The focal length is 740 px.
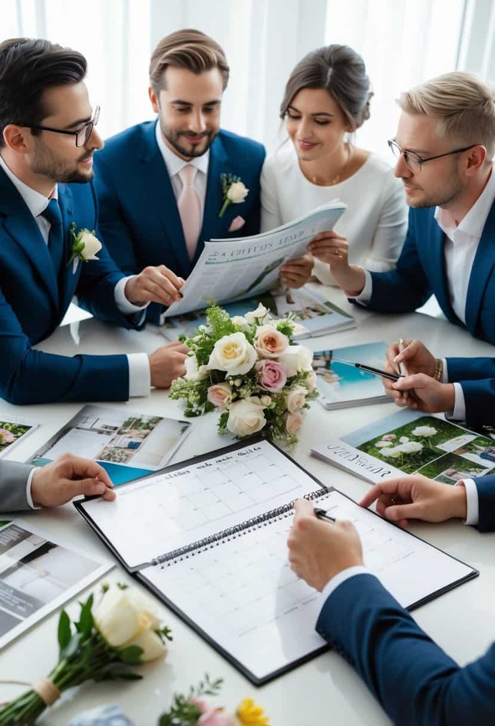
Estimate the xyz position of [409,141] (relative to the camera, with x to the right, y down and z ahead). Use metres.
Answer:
(0.43, -0.59, 1.97)

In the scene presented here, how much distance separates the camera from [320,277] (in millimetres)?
2496

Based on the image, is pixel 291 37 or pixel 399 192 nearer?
pixel 399 192

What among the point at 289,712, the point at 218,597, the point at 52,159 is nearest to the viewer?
the point at 289,712

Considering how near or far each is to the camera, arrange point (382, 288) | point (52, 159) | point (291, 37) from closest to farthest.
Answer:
point (52, 159)
point (382, 288)
point (291, 37)

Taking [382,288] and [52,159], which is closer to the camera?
[52,159]

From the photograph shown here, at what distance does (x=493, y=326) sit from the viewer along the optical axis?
6.68 feet

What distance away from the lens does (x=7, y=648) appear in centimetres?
105

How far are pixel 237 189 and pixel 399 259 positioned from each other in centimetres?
57

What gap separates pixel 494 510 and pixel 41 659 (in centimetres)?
80

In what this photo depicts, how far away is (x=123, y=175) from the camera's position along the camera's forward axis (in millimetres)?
2309

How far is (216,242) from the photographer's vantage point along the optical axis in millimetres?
1907

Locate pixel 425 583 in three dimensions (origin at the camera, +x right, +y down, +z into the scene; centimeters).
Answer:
(29, 36, 119)

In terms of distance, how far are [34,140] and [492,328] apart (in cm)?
131

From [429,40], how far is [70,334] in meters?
2.72

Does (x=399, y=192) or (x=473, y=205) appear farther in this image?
(x=399, y=192)

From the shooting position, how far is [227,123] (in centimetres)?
354

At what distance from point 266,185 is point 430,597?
5.56ft

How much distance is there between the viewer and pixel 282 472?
1463 millimetres

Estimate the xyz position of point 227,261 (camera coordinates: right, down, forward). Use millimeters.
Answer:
(-55, -277, 2002)

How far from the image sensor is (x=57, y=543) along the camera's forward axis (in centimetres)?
127

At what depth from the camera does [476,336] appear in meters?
2.13

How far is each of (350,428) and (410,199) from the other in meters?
0.72
